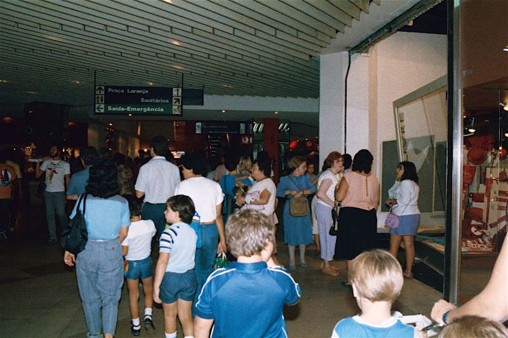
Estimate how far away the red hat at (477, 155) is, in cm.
530.1
